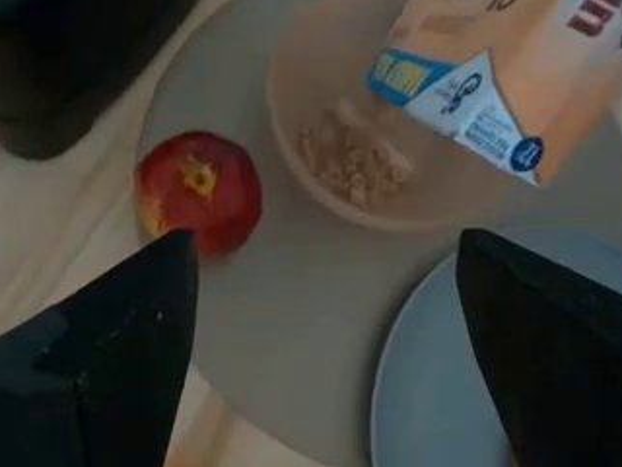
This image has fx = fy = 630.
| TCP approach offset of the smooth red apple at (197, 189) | 21.8 cm |
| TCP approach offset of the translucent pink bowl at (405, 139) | 31.1 cm |
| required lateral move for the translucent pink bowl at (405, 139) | Right |
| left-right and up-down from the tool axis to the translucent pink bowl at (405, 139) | Right by 7.2 cm and down by 8.2 cm |
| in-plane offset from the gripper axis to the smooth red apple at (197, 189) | Left by 5.7 cm and down by 7.9 cm |
